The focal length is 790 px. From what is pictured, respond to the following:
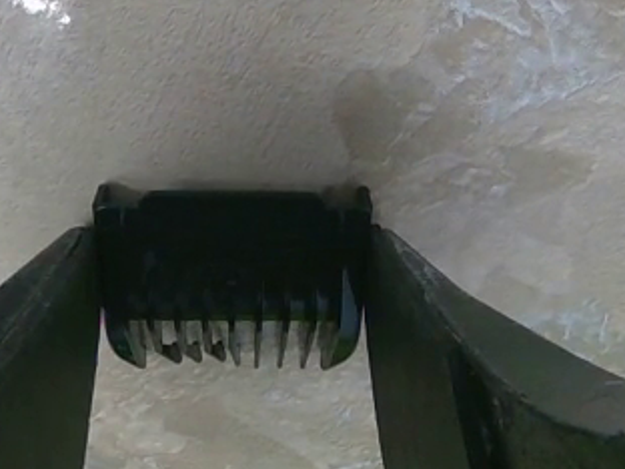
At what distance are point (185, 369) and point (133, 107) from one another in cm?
6.1

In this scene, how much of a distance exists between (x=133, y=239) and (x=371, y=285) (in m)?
0.04

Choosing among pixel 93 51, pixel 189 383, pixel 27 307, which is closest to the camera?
pixel 27 307

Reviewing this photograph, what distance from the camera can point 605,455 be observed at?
0.171 ft

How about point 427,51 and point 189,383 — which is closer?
point 427,51

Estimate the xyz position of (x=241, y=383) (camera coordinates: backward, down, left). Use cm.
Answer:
(-17.2, 3.1, 1.6)

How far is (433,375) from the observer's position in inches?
3.62

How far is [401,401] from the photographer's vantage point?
10.8cm

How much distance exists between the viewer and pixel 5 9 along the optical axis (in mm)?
122

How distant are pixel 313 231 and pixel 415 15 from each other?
0.04 metres

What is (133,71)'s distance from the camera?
130 millimetres

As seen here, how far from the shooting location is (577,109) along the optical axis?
0.14 meters

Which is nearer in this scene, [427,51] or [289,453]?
[427,51]

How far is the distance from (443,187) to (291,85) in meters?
0.04

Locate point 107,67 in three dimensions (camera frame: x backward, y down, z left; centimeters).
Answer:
(-12.9, -2.8, 3.5)

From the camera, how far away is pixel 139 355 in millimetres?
159

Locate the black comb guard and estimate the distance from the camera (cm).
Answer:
(231,277), 14.2 cm

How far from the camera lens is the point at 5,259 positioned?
0.15 m
